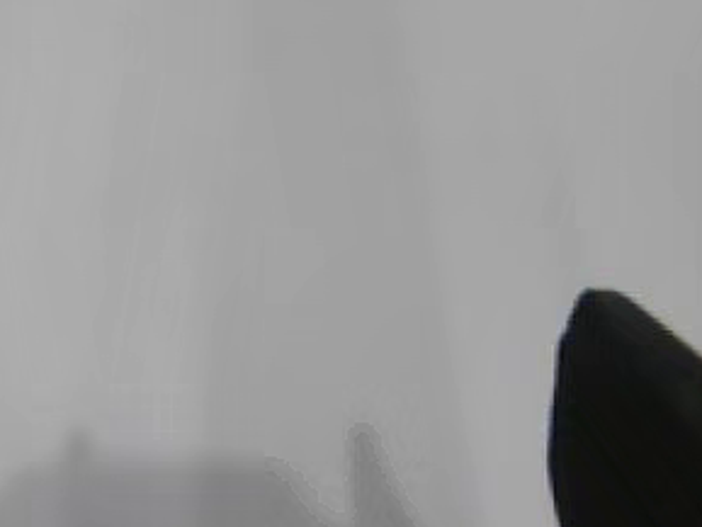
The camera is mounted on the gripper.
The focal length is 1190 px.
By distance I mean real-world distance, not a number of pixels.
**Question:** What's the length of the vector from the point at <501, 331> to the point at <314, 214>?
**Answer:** 2.1 inches

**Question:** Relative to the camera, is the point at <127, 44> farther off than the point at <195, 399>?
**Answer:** yes

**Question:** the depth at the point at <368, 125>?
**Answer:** 12.2 inches

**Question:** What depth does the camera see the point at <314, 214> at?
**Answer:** 11.5 inches

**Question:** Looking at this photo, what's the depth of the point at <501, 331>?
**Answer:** 11.0 inches

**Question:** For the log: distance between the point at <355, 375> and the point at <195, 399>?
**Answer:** 1.4 inches

